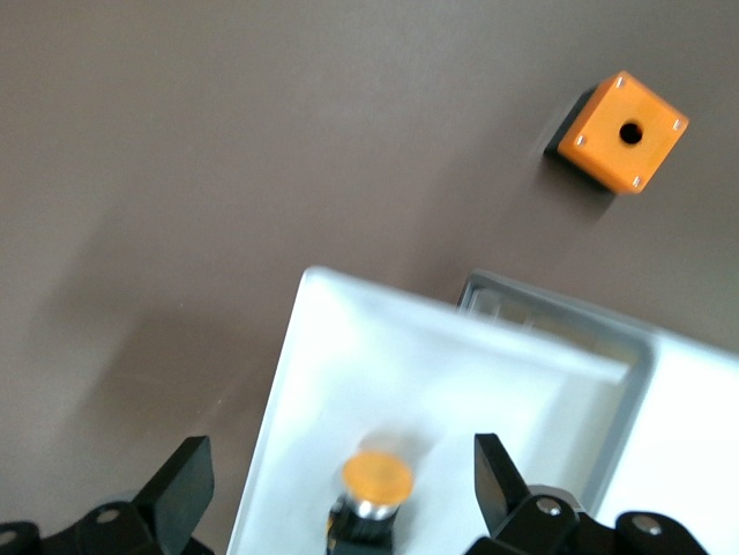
How far must the end effector travel sideways and vertically to aim directly at the button at <379, 480>?
Answer: 1.5 centimeters right and 6.3 centimeters down to line up with the button at <379, 480>.
How far to go forward till I'm level with the button at <379, 480>?
Answer: Roughly 8.0 centimeters.
